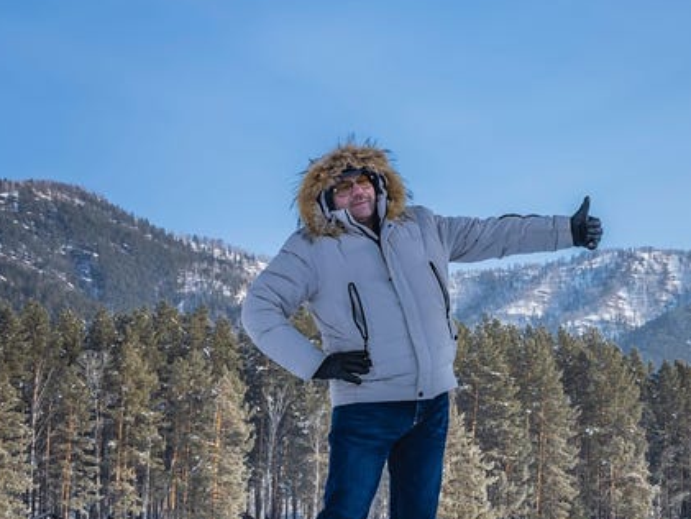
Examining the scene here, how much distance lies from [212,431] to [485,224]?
38.3m

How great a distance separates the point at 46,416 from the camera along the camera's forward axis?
4493 cm

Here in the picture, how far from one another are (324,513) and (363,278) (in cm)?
100

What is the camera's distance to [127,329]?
48.5 meters

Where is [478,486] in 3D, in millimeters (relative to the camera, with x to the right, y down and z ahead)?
(5441, 9372, 37857)

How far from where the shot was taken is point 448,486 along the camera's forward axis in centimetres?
3759

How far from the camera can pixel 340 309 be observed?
4090 millimetres

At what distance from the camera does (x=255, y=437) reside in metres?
51.7

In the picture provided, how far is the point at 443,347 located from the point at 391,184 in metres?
0.79

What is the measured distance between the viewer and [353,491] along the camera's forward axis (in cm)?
396

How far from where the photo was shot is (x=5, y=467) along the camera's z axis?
3750 cm

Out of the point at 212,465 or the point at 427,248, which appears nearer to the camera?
the point at 427,248

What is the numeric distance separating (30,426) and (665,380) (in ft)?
104

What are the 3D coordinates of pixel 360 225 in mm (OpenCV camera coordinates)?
(84, -143, 4217)

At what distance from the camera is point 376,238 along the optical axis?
4199 mm

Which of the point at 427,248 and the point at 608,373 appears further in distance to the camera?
the point at 608,373

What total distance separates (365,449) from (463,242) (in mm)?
1117

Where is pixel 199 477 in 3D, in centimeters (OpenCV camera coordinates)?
(-583, 916, 4101)

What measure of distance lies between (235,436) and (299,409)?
27.2ft

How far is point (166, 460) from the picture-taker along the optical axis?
45203mm

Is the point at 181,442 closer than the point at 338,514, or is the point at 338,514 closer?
the point at 338,514
